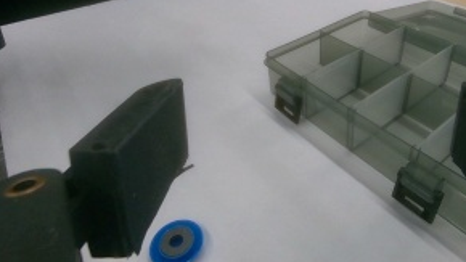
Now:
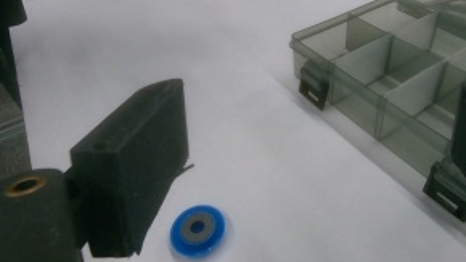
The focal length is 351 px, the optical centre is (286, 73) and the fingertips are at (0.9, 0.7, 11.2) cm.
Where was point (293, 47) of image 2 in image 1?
[268, 65]
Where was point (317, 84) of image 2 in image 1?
[291, 99]
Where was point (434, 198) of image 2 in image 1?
[403, 202]
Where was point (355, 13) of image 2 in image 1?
[327, 31]
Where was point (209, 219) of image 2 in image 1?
[188, 232]
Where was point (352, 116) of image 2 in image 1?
[326, 129]
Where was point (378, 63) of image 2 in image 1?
[350, 77]
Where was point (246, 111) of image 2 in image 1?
[224, 128]
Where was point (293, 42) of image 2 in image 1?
[267, 60]
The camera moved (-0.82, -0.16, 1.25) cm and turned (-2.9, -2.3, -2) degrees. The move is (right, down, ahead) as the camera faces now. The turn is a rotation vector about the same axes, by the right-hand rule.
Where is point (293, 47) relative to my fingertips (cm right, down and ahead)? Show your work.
In image 1: (268, 65)
Lens distortion: small
Corrected for the turn = (268, 65) rotated by (2.9, 2.3, 2) degrees = (283, 47)
Shift in x = 283 - 293 = -10 px
Pixels from centre = 283 - 286 = -3 px
Depth = (focal length · move right - pixels from centre · move ahead) / shift = (351 · (-0.82) - (-3) · 1.25) / (-10) = (-287.82 - (-3.75)) / (-10) = -284.07 / (-10) = 28.4 cm
Right of the camera = (x - centre x) · depth / focal length = (293 - 286) · 28.4 / 351 = 0.6 cm
Down from the camera = (y - centre y) · depth / focal length = (47 - 73) · 28.4 / 351 = -2.1 cm
Offset = (right, down, depth) - fingertips = (0.6, -2.1, 28.4) - (0.9, 0.7, 11.2) = (-0.3, -2.8, 17.2) cm
Would closing now pinch that exact spot? no
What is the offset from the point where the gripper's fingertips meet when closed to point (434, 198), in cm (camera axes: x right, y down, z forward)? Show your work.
In image 1: (403, 202)
Lens distortion: small
Corrected for the turn = (403, 202) rotated by (2.9, 2.3, 2) degrees = (412, 188)
Shift in x = 412 - 434 = -22 px
Pixels from centre = 412 - 286 = 126 px
Depth = (focal length · move right - pixels from centre · move ahead) / shift = (351 · (-0.82) - 126 · 1.25) / (-22) = (-287.82 - 157.5) / (-22) = -445.32 / (-22) = 20.2 cm
Right of the camera = (x - centre x) · depth / focal length = (434 - 286) · 20.2 / 351 = 8.5 cm
Down from the camera = (y - centre y) · depth / focal length = (198 - 73) · 20.2 / 351 = 7.2 cm
Offset = (right, down, depth) - fingertips = (8.5, 7.2, 20.2) - (0.9, 0.7, 11.2) = (7.6, 6.5, 9.0) cm
Would closing now pinch that exact spot? no
